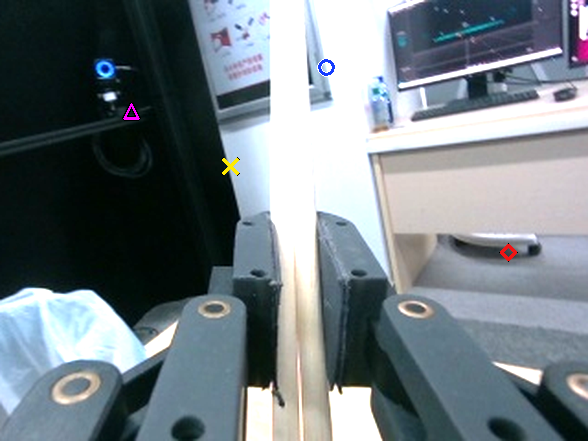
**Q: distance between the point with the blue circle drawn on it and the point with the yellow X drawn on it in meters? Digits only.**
0.70

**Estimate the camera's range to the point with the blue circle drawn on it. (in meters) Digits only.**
1.52

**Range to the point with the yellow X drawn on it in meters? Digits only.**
1.97

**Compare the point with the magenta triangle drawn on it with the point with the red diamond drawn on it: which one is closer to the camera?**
point with the magenta triangle drawn on it

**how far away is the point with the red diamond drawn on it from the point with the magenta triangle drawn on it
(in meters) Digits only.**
1.81

